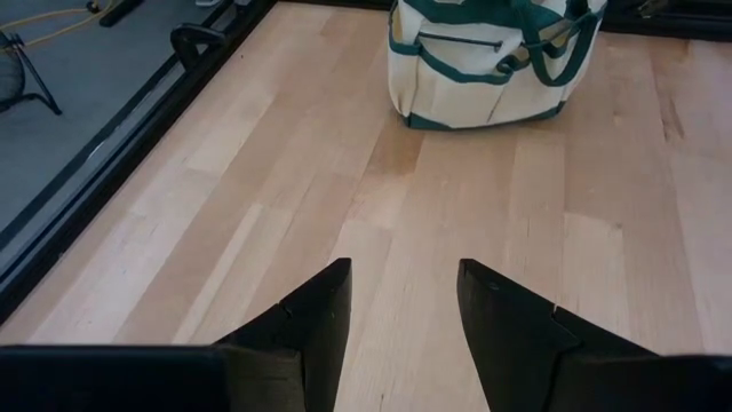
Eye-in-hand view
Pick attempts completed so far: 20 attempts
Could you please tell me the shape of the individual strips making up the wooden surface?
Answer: Long and rectangular
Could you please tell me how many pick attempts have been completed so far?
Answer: So far, 20 pick attempts have been completed.
camera to the point at (231, 48) longer than camera to the bag at (480, 69)?
Answer: yes
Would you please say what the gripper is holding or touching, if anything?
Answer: Nothing, it appears empty
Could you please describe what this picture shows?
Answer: A dark two-fingered gripper is open above a light wooden surface, with a cream and green bag standing near the far edge.
